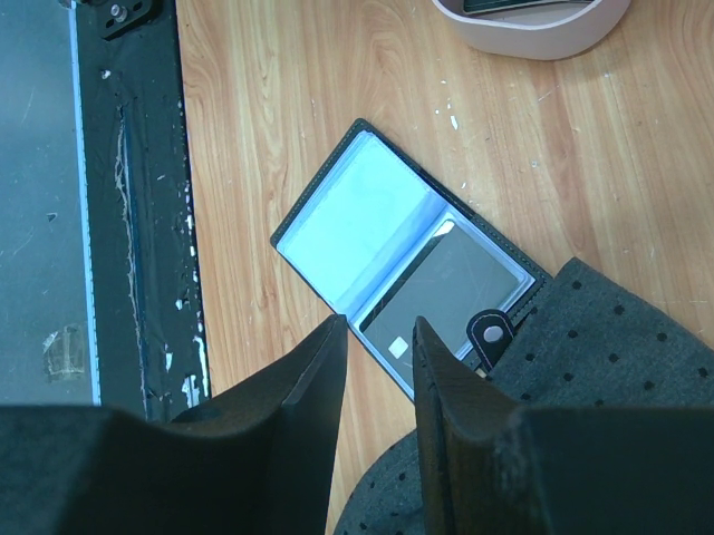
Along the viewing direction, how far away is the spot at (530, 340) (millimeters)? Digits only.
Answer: 221
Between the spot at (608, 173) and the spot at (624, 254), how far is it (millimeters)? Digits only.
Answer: 42
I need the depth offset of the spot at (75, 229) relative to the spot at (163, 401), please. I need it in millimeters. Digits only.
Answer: 65
